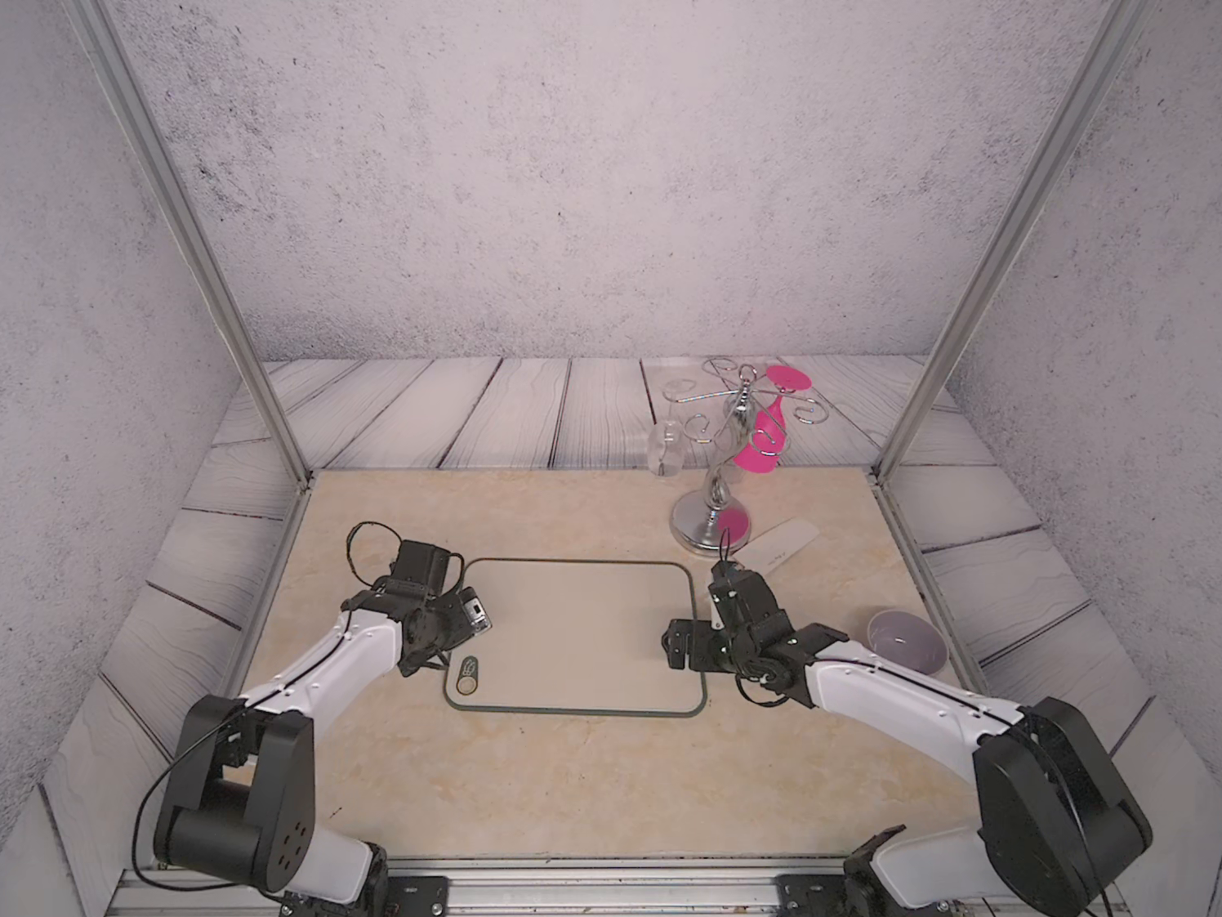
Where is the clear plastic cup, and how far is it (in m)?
(665, 446), 1.087 m
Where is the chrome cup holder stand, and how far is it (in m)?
(711, 523), 1.131 m
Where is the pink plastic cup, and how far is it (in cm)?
(770, 431), 102.6 cm
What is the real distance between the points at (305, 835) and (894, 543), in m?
1.062
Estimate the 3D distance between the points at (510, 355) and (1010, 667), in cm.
93.7
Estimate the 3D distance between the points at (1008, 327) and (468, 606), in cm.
90.6
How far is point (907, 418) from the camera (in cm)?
115.5
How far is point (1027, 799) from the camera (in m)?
0.426
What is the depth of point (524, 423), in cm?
119.1
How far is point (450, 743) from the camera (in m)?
0.890
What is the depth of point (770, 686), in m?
0.654
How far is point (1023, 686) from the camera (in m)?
0.911
